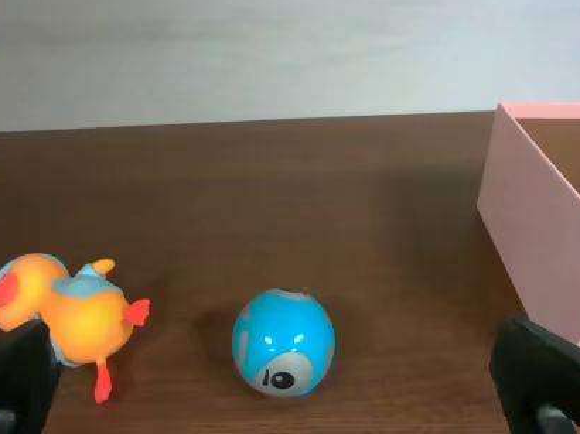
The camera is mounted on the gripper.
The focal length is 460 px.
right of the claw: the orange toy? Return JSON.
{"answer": false}
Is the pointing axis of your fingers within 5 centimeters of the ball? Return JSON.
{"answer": false}
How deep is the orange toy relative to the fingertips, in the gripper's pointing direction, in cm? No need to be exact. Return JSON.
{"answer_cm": 14}
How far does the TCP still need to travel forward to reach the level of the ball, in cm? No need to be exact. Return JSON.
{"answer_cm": 11}
